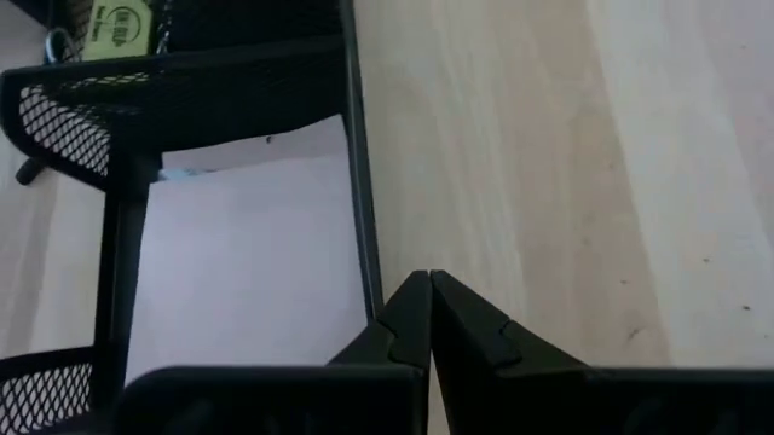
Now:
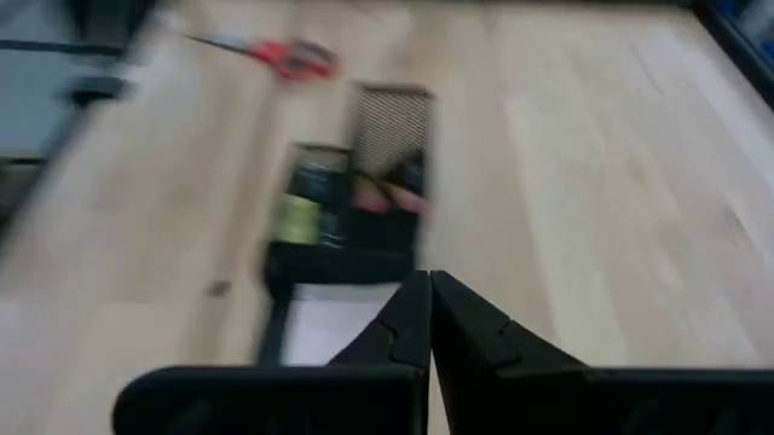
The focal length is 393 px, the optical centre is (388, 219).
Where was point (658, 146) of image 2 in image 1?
out of view
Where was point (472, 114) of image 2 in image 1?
out of view
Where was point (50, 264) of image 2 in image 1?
out of view
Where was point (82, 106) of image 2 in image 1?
out of view
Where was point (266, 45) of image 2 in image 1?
out of view
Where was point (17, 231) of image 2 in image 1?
out of view
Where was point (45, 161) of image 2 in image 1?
out of view
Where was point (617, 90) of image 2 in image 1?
out of view
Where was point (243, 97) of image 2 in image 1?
out of view
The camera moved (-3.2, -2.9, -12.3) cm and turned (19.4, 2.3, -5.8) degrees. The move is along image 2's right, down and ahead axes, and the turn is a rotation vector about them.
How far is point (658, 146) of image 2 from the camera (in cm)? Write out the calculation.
Same point in image 1: out of view, so can't triangulate
Depth ~ 38.2 cm
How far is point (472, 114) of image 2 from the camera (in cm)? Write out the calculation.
Same point in image 1: out of view, so can't triangulate
Depth ~ 39.6 cm
